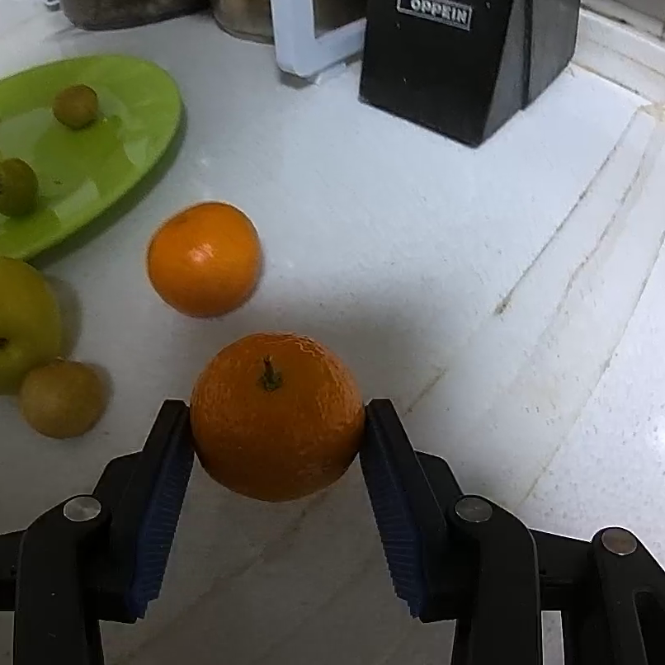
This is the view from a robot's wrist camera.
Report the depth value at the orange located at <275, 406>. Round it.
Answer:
Close to 10 centimetres.
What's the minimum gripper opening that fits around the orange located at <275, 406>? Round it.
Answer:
About 4 centimetres.
